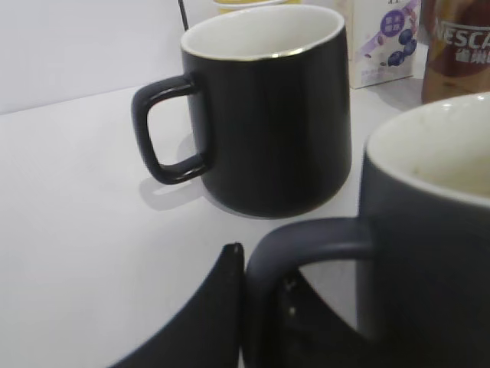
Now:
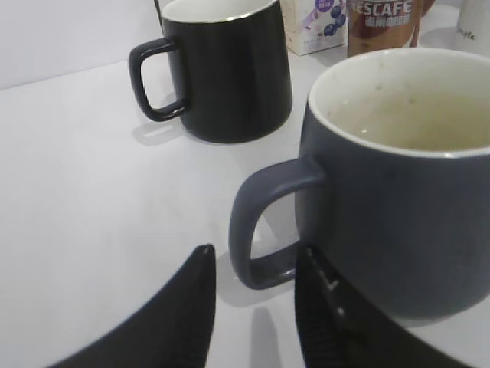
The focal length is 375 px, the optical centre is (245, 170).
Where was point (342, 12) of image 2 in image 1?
[413, 37]
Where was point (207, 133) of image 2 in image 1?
[235, 200]
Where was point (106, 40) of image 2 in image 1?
[126, 62]
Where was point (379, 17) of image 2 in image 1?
[477, 50]
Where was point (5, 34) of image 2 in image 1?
[10, 52]
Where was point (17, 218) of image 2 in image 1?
out of view
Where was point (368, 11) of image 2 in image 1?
[461, 42]
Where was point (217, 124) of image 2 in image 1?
[249, 191]
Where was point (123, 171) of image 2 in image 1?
[120, 248]
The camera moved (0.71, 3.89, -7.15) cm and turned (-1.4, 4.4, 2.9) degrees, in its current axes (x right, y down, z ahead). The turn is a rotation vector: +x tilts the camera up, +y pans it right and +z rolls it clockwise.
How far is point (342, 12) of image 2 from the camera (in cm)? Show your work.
Match in image 1: (413, 37)
Lens distortion: small
Without the rotation = (413, 37) rotated by (1.4, -4.4, -2.9) degrees = (374, 23)
Parallax in x = 374 − 342 = 32 px
Pixels from centre = 374 − 245 = 129 px
Depth = (focal length × move right − pixels from centre × move ahead) ÷ parallax = (375 × 0.71 − 129 × (-7.15)) ÷ 32 = (266.25 − (-922.35)) ÷ 32 = 1188.6 ÷ 32 = 37.1 cm
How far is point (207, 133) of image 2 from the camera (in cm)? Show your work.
Match in image 1: (235, 200)
Lens distortion: small
Without the rotation = (235, 200) rotated by (1.4, -4.4, -2.9) degrees = (207, 192)
Parallax in y = 192 − 133 = 59 px
Pixels from centre = 192 − 170 = 22 px
Depth = (focal length × move down − pixels from centre × move ahead) ÷ parallax = (375 × 3.89 − 22 × (-7.15)) ÷ 59 = (1458.75 − (-157.3)) ÷ 59 = 1616.05 ÷ 59 = 27.4 cm
